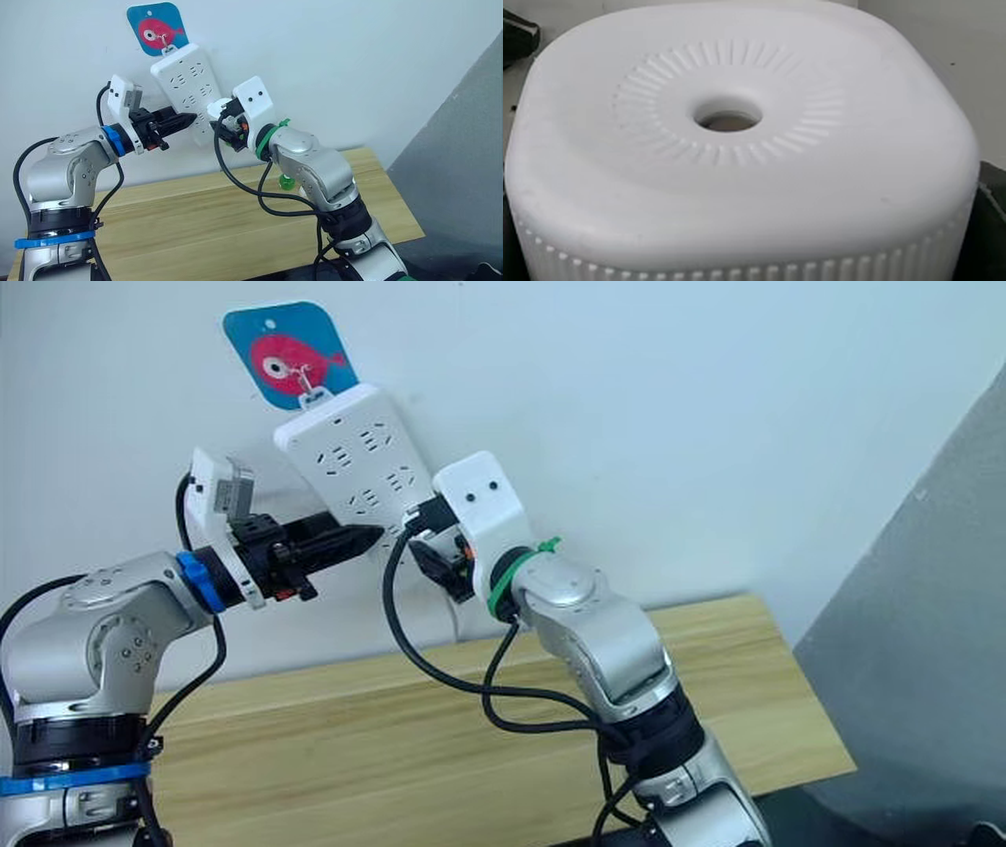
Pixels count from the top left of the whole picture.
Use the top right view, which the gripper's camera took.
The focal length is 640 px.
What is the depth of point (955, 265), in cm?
7.6
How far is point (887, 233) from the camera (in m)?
0.064
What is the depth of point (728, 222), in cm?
6.3
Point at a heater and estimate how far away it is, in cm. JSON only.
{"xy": [736, 202], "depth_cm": 6.5}
